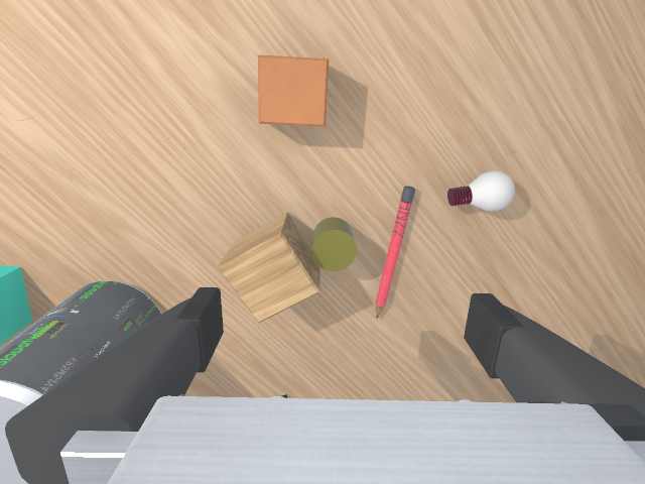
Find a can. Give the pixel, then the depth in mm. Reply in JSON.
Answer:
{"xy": [65, 349], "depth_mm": 192}

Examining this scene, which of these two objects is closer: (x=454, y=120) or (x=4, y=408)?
(x=4, y=408)

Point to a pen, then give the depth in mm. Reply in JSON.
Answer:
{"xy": [394, 247], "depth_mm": 247}

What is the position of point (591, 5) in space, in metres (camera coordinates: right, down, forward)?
(0.156, -0.137, 0.204)

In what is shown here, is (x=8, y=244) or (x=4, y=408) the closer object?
(x=4, y=408)

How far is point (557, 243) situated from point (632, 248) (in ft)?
0.184

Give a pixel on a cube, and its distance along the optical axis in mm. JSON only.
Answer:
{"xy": [271, 268], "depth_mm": 211}

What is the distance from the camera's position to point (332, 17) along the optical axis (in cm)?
20.5

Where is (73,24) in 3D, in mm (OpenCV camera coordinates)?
(-146, -127, 205)

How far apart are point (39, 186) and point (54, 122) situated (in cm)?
4.6

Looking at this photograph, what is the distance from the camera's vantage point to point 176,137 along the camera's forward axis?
0.747 ft

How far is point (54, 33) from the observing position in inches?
8.14

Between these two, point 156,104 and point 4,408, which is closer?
point 4,408

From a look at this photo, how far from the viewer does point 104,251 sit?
25.5cm

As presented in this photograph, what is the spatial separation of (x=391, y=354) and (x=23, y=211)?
292 millimetres

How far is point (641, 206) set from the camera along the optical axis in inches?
9.69

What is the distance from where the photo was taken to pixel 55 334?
0.651 ft

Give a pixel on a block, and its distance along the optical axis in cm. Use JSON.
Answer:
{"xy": [292, 91], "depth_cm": 19.2}

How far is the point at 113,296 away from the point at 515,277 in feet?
0.955

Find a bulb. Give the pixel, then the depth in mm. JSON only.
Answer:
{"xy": [485, 192], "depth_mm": 219}

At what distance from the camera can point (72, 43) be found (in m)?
0.209

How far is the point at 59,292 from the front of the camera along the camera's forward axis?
0.267 metres

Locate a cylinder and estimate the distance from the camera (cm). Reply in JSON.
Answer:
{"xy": [334, 244], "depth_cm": 22.5}
